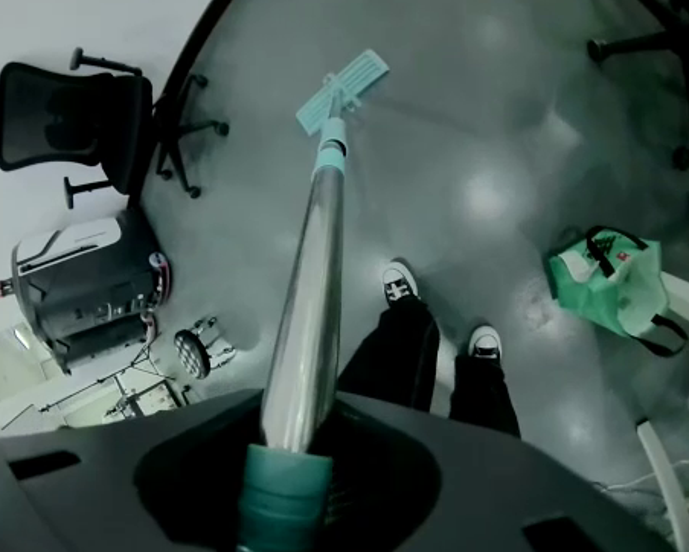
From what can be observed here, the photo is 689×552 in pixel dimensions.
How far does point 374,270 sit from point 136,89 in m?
1.155

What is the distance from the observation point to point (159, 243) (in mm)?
1384

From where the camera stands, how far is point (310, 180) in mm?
826

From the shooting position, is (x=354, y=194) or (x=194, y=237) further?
(x=194, y=237)

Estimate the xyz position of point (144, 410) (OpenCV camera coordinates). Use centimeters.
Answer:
(-229.3, 167.1, 185.7)

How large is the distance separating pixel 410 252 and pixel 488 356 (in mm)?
414

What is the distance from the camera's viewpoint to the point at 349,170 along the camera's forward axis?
2.498ft

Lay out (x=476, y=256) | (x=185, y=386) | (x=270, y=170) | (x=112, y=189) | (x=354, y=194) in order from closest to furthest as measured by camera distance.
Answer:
(x=476, y=256) < (x=354, y=194) < (x=270, y=170) < (x=112, y=189) < (x=185, y=386)

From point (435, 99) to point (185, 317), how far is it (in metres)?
1.930

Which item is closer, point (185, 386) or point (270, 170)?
point (270, 170)

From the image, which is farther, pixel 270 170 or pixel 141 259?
pixel 141 259

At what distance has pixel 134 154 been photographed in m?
0.609

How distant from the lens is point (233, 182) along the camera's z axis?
0.969 meters

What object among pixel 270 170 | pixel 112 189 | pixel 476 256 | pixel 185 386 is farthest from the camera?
pixel 185 386

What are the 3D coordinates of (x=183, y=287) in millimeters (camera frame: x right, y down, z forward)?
(-1125, 87, 1369)

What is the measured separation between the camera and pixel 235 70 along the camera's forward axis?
804 mm

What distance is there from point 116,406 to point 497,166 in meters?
3.827

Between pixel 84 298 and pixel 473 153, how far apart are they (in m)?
2.062

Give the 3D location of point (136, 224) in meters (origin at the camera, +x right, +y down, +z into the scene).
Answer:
(-1.569, -0.400, 1.289)

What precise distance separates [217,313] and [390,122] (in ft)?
4.372

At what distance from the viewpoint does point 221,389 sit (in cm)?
151.4

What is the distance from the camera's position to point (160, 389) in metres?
2.118

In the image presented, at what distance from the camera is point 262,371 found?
4.004 ft
